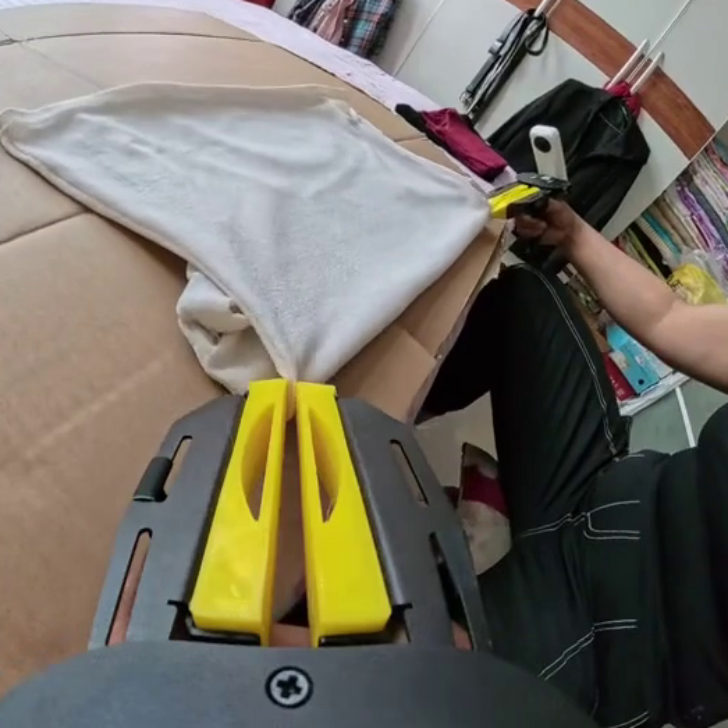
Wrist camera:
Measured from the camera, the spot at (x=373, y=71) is 196.6 cm away.
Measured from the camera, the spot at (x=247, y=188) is 48.5 cm away.
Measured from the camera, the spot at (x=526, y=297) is 102.8 cm away.
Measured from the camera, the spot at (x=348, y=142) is 78.0 cm away.
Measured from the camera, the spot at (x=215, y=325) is 32.7 cm away.
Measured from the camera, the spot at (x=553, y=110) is 253.6 cm away.
